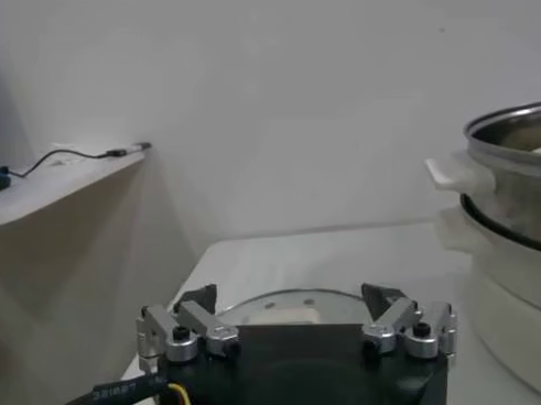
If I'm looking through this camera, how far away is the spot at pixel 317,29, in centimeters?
59 cm
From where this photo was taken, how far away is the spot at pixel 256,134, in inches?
26 in
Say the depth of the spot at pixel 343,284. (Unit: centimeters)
52 cm
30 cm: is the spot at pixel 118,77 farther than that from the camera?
yep
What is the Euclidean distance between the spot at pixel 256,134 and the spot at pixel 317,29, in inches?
8 in
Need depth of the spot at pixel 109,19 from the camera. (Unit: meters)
0.64 m
